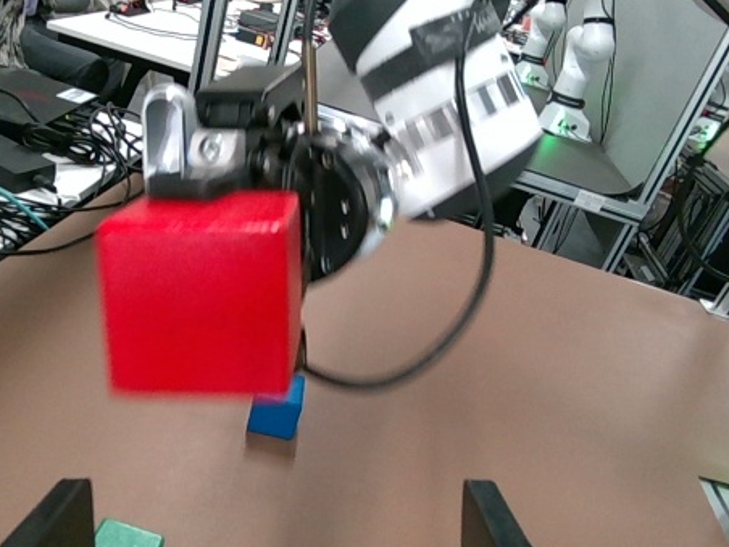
Do you think the blue cube near [276, 417] or the surface at [579, 349] is closer to the camera?

The blue cube near [276, 417]

Do you think the red block near [202, 291] or the surface at [641, 202] is closer to the camera?

The red block near [202, 291]

Do you think the surface at [50, 486] or the surface at [618, 186] is closer to the camera?

The surface at [50, 486]

Do you think the surface at [112, 291] or the surface at [333, 481] is closer to the camera?

The surface at [112, 291]

Camera distance of the surface at [154, 536]? (in inches)

18.7 inches

If I drew a straight line from the blue cube near [276, 417] to the red block near [202, 291], how long would it be? (in inches)

17.7 inches

